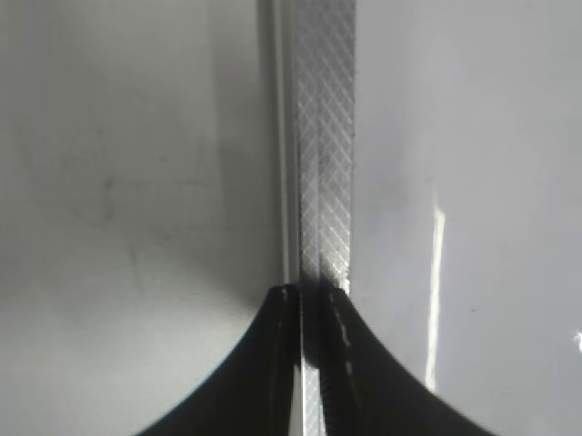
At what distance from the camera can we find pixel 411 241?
0.124 metres

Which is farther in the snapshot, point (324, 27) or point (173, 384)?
point (173, 384)

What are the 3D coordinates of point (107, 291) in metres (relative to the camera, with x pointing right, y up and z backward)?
(-0.044, -0.021, -0.108)

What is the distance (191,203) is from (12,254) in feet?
0.130

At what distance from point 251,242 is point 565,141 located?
0.096 m

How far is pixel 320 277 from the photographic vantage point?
11.4 cm

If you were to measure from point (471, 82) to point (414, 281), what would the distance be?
5.6cm

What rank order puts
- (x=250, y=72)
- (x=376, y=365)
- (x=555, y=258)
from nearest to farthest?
(x=376, y=365) → (x=250, y=72) → (x=555, y=258)

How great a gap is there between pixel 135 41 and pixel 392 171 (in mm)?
67

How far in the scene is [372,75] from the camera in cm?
10.5

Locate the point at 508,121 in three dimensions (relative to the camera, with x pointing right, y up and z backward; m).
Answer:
(0.059, 0.022, -0.123)

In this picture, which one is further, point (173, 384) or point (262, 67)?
point (173, 384)

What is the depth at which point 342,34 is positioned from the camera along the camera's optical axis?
99mm

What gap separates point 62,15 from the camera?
8.8 centimetres

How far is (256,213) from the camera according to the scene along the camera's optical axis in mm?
111

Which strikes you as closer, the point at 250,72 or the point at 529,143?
the point at 250,72

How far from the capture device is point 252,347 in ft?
0.284

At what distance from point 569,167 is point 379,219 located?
0.064 metres

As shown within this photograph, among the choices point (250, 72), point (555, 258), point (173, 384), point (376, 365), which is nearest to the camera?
point (376, 365)

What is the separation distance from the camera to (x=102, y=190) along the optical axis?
0.099 metres

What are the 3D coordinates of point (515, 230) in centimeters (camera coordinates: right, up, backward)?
(6.7, -0.8, -13.5)

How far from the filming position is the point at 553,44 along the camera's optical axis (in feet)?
0.395

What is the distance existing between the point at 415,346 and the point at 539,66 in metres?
0.087
